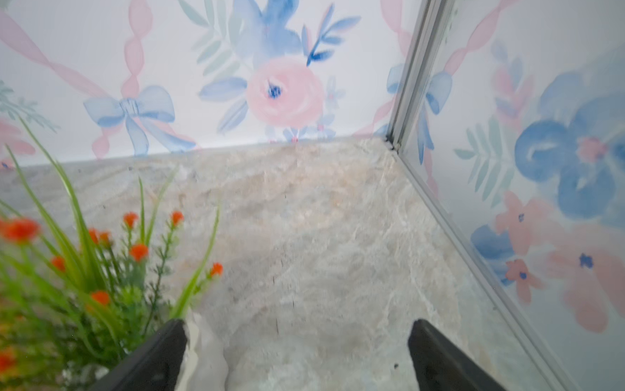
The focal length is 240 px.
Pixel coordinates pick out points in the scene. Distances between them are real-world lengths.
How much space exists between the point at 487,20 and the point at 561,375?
0.371 meters

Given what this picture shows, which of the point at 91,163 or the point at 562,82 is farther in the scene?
the point at 91,163

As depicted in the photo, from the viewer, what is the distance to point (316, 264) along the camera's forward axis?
0.300 meters

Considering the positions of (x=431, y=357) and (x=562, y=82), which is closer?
(x=431, y=357)

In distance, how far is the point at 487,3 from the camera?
295mm

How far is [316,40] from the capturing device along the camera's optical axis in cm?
35.9

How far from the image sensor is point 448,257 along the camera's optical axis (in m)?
0.318

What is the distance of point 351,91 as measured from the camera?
0.419 m

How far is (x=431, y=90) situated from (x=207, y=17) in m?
0.353

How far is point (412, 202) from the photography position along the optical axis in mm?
384

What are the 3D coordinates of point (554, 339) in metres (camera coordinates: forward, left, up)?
(0.263, -0.253, -0.141)

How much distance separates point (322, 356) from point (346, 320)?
0.042 metres

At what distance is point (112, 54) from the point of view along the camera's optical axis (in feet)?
1.040

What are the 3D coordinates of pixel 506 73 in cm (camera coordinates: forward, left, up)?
(28.2, -21.9, 12.9)

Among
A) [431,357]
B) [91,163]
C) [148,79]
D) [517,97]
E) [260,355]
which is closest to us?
[431,357]

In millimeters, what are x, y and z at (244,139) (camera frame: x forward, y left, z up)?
(437, 129, 97)

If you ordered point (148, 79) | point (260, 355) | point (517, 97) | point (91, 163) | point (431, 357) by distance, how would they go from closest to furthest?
point (431, 357)
point (260, 355)
point (517, 97)
point (148, 79)
point (91, 163)

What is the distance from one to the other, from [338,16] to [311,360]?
407 mm

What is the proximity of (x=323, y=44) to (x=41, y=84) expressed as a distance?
41.0 centimetres

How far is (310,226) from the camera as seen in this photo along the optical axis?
1.115 feet

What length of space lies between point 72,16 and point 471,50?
20.17 inches

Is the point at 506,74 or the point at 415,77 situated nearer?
the point at 506,74

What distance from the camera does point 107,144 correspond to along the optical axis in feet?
1.280
